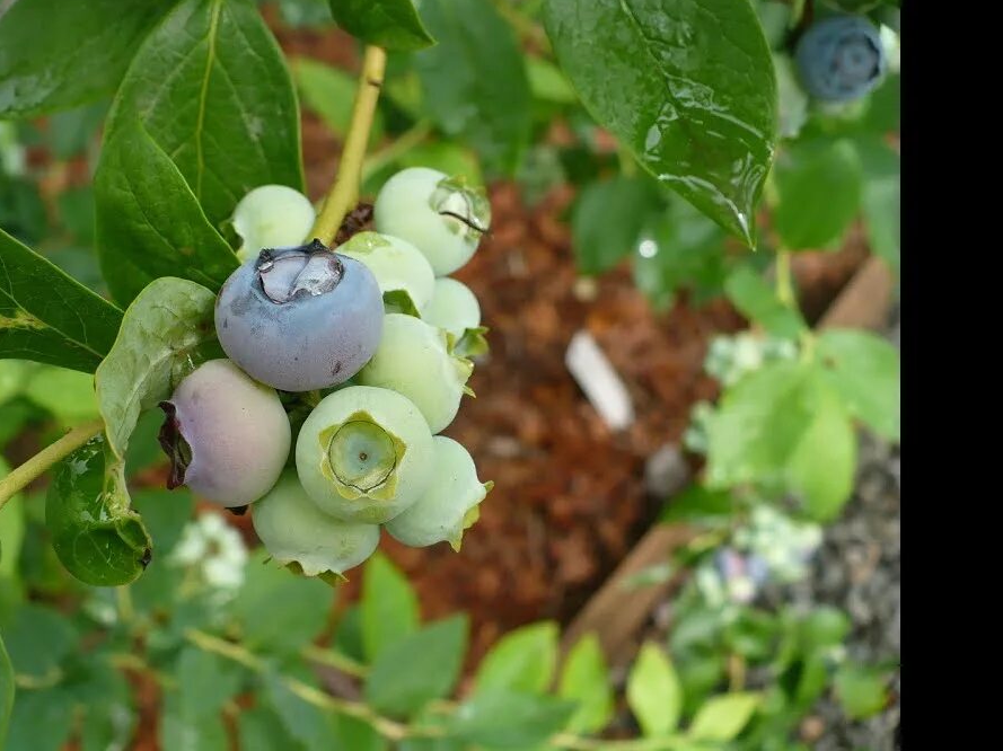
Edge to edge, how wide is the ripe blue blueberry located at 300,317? ~1.6 cm.
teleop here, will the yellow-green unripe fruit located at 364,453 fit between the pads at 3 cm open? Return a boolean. True
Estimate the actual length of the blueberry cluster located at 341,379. ~3.9 cm.
